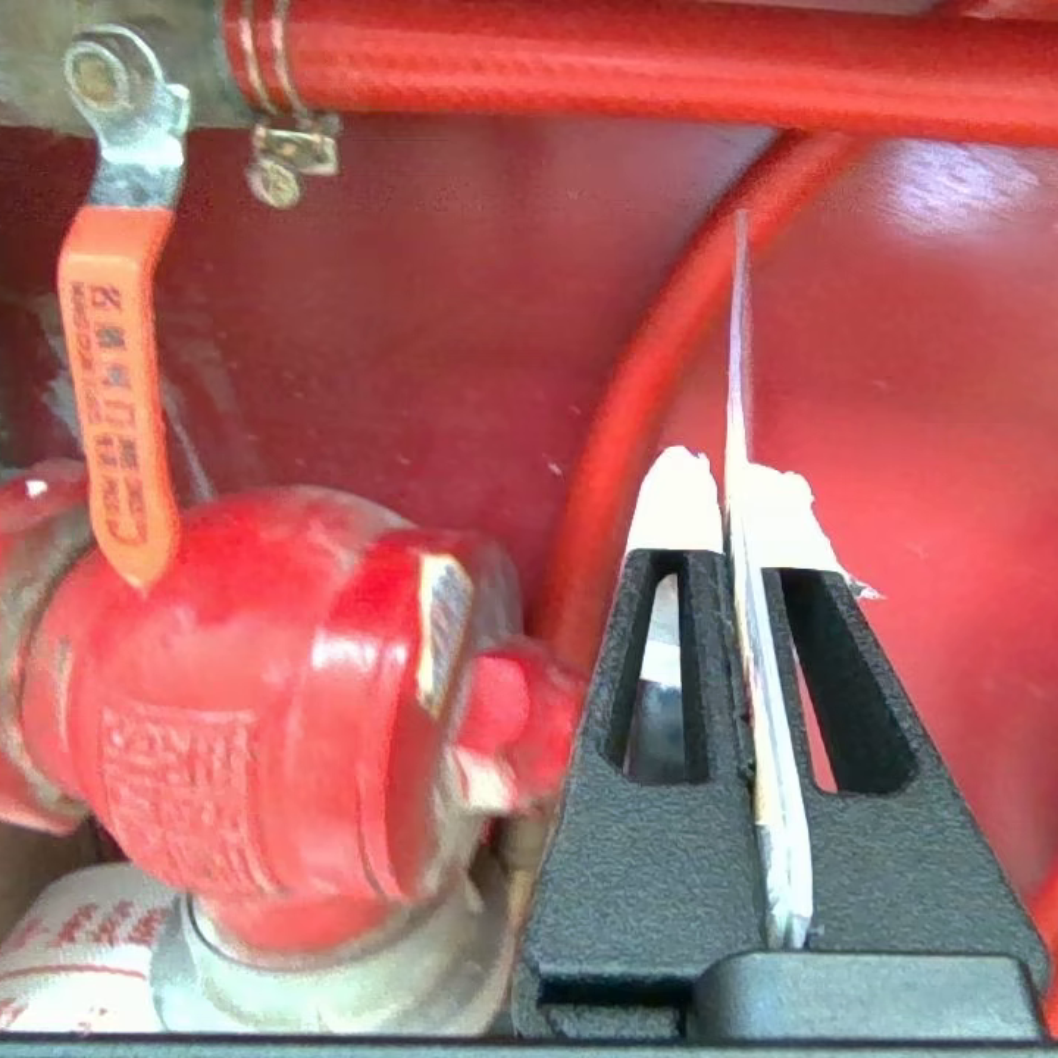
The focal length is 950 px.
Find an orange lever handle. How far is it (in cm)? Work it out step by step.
Pixel: (116, 237)
Endpoints: (115, 208), (122, 576)
Apparent span = √((122 − 115)² + (576 − 208)²) = 368 px
True span ≈ 6.9 cm
Depth = focal length × true span ÷ apparent span = 950 × 6.9 ÷ 368 = 17.8 cm
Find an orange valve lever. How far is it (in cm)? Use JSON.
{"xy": [137, 108], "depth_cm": 16.7}
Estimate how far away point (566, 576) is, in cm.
27.2
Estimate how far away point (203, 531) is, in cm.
21.5
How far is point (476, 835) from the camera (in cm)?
24.2
